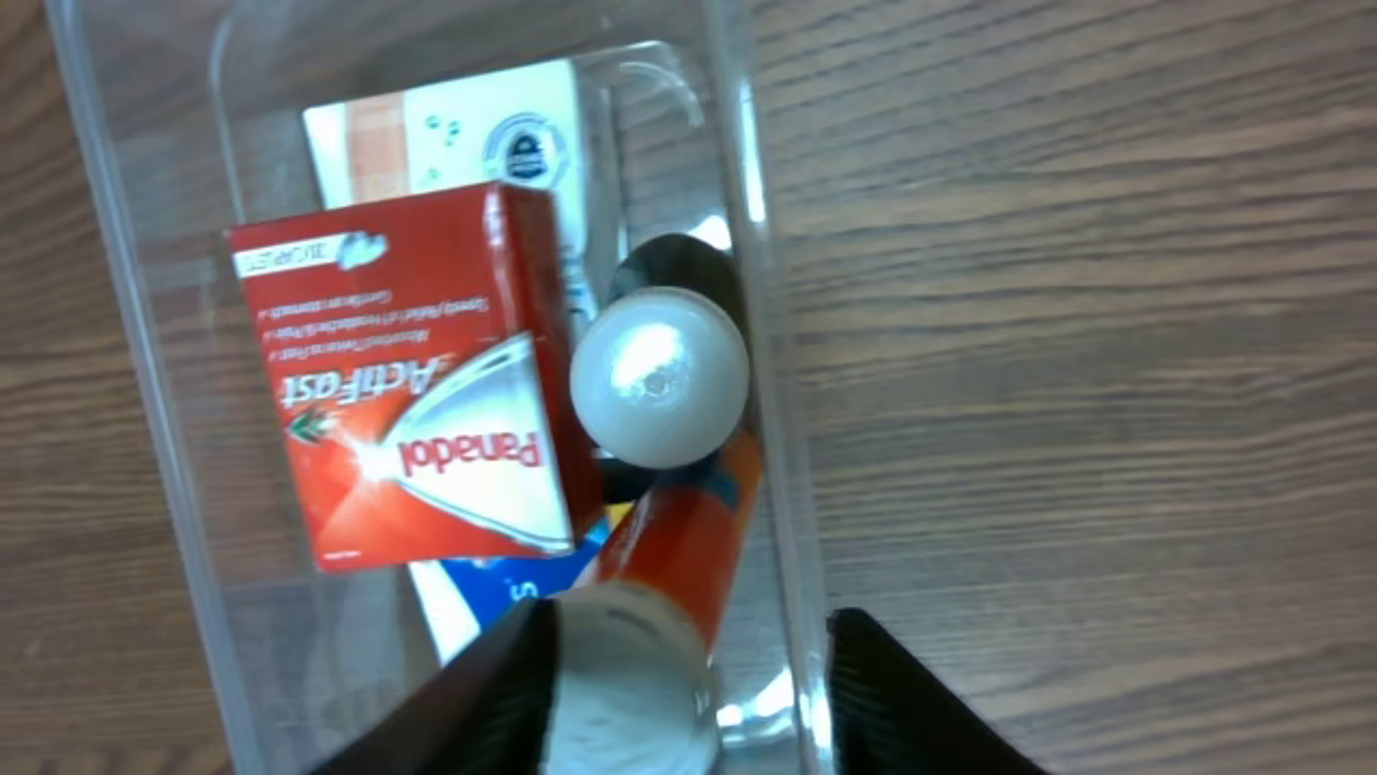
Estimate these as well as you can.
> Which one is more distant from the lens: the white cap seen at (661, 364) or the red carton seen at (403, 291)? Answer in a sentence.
Comparing the red carton seen at (403, 291) and the white cap seen at (661, 364), the more distant object is the red carton.
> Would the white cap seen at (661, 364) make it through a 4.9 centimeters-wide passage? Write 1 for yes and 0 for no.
1
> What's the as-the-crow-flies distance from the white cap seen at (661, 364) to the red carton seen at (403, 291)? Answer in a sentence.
The estimated distance from the red carton seen at (403, 291) to the white cap seen at (661, 364) is 78 millimeters.
